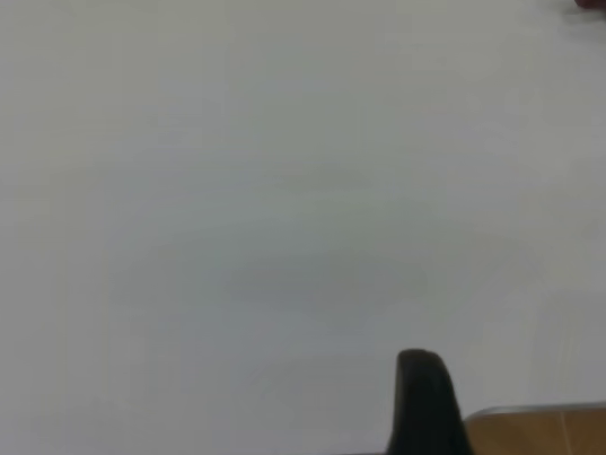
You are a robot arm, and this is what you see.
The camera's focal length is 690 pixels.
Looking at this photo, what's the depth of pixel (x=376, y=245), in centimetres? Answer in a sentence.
The distance from the camera to pixel (x=376, y=245) is 50.1 cm.
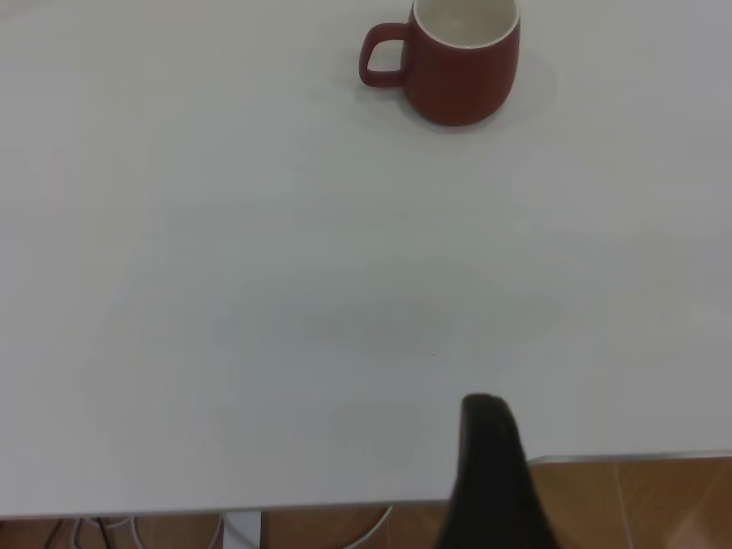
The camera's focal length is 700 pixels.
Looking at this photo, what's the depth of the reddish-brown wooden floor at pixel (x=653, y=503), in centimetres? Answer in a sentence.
The distance from the camera to the reddish-brown wooden floor at pixel (x=653, y=503) is 123.7 cm.
